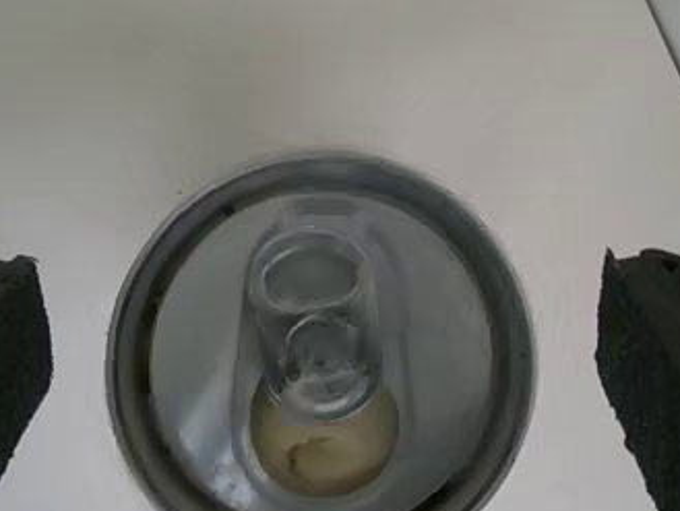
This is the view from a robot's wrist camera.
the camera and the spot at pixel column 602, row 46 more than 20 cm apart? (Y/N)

Y

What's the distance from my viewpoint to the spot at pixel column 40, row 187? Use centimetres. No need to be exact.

25 cm

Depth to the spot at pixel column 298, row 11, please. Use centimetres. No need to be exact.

25 cm

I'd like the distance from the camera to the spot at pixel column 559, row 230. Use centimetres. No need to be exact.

25 cm

